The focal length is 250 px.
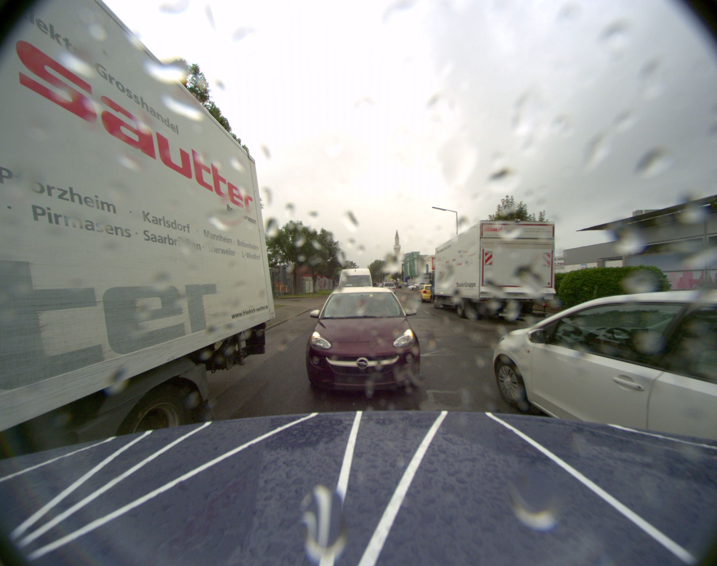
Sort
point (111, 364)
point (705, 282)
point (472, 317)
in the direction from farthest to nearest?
1. point (705, 282)
2. point (472, 317)
3. point (111, 364)

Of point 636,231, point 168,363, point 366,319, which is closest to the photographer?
point 168,363

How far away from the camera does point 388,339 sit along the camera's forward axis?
3.70 meters

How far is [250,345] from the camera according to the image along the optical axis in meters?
3.91

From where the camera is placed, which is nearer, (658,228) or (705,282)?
(705,282)

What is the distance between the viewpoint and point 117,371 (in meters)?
1.66

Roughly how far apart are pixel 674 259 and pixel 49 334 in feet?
72.7

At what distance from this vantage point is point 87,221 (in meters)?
1.60

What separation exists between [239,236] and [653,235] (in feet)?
70.7

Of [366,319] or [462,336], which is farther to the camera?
[462,336]

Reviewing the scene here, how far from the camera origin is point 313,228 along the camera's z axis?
102 feet

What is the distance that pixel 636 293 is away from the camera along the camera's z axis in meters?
9.80

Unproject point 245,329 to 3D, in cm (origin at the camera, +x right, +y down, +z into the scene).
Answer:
(-153, 58, 336)

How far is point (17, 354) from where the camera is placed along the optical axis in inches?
47.6

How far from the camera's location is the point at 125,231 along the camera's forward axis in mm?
1846

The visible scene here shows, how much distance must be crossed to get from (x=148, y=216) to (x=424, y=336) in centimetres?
712

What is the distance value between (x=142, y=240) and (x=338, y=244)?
41.6m

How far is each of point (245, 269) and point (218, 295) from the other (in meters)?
0.74

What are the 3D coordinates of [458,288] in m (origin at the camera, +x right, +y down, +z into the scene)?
(4.26, 0.13, 10.90)

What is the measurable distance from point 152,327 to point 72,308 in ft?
1.80

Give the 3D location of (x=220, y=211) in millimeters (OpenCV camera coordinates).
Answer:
(-1734, -927, 3125)

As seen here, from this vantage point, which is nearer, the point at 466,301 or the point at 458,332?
the point at 458,332

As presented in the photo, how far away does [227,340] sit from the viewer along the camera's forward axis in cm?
291
